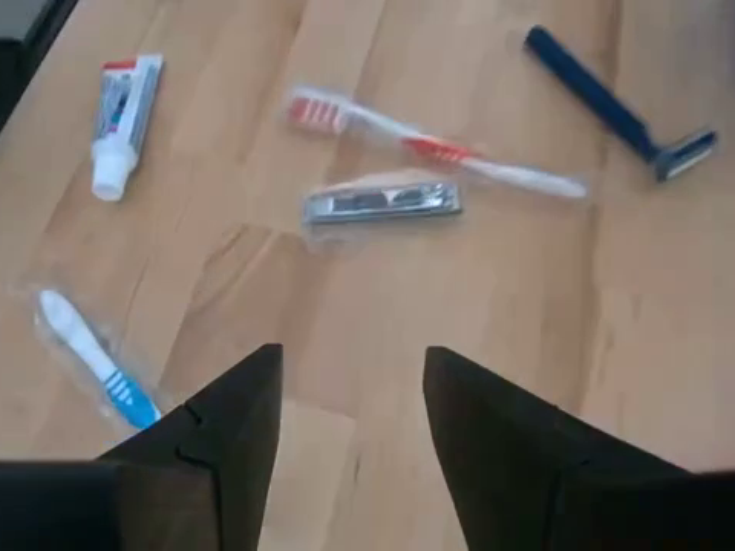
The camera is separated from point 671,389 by 23.2 cm.
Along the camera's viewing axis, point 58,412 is 21.5 cm out.
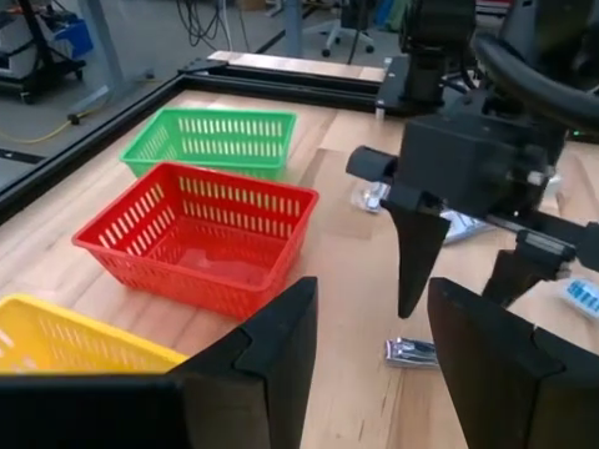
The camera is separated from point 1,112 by 256.7 cm.
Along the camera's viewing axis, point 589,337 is 28.1 cm out.
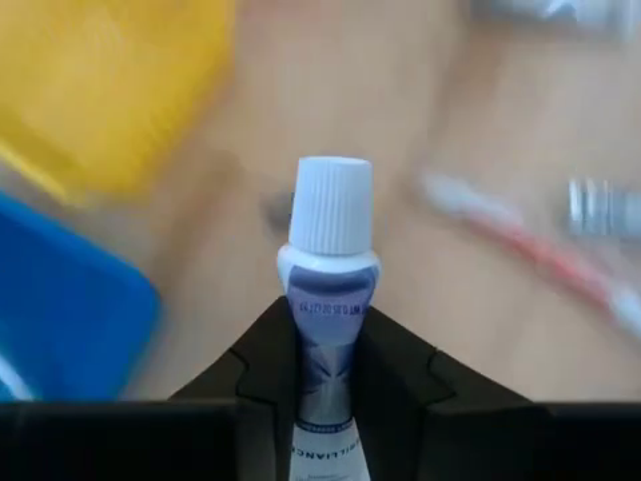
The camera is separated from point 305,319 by 8.4 cm.
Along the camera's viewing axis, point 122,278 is 19.3 cm out.
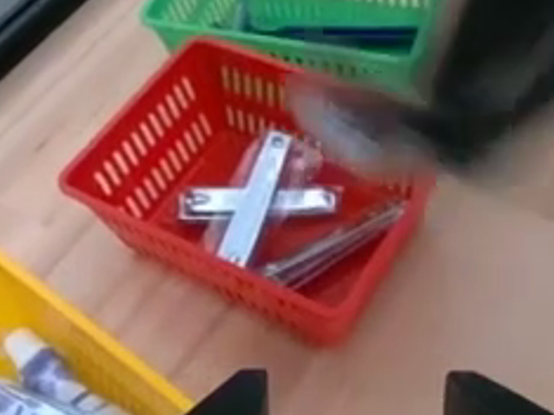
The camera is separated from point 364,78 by 38.3 cm.
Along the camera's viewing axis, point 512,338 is 33.3 cm out.
